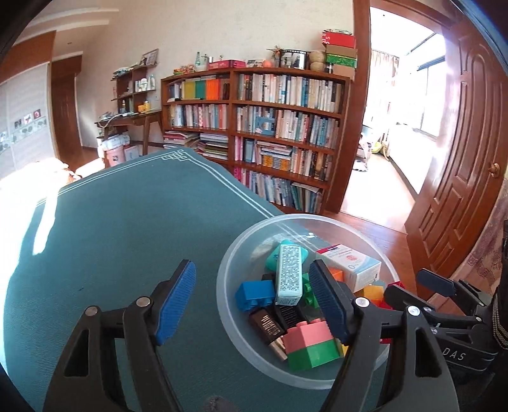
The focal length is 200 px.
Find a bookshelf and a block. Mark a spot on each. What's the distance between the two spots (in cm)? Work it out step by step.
Bookshelf: at (235, 100), depth ≈ 126.2 cm
Block: at (253, 293), depth ≈ 16.7 cm
Gap across the image ≈ 89.4 cm
Depth gap = 126.2 - 16.7 = 109.5 cm
Total distance = sqrt(gap across the image^2 + depth gap^2) = sqrt(89.4^2 + 109.5^2) = 141.4 cm
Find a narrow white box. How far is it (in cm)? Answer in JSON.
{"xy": [288, 282], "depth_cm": 17.4}
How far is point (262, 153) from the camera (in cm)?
144.1
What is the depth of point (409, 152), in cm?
260.0
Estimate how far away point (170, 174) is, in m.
0.418
